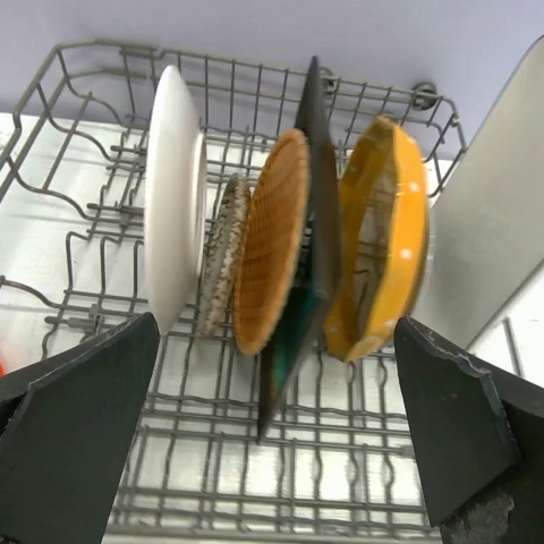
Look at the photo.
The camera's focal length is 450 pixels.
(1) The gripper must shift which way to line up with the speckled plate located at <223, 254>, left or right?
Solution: Left.
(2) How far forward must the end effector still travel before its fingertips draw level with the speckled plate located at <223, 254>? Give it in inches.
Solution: Roughly 5.3 in ahead of the tips.
